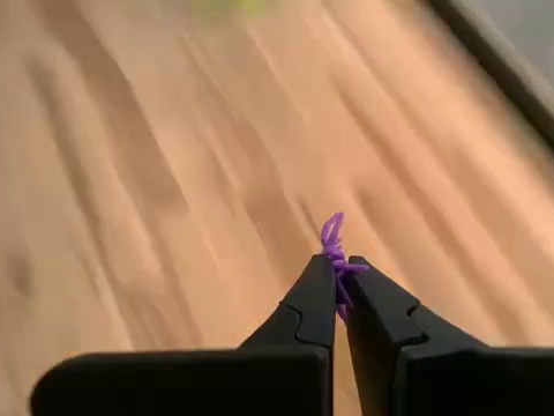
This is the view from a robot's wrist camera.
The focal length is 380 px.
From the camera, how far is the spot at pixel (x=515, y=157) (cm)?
33 centimetres.
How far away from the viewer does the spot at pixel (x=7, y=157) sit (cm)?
38 centimetres.
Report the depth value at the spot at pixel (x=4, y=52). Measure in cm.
43 centimetres.
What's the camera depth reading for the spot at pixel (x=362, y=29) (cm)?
40 centimetres.
